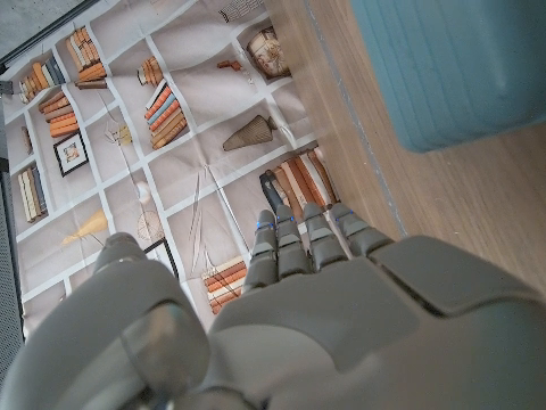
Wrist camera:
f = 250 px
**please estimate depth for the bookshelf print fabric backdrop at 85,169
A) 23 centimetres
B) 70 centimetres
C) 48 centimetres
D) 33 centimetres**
B

